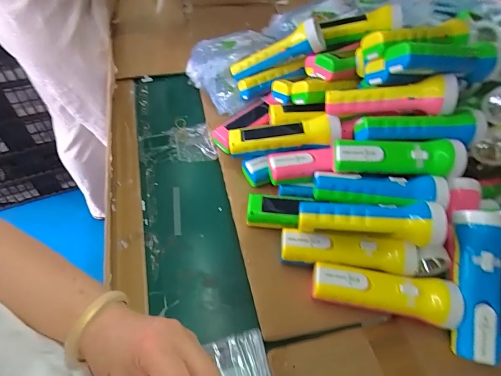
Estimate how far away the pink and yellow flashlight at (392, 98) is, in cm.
44.3
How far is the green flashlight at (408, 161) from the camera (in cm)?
43.3
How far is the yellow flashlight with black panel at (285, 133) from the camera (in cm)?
48.9
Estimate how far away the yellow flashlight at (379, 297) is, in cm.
39.0
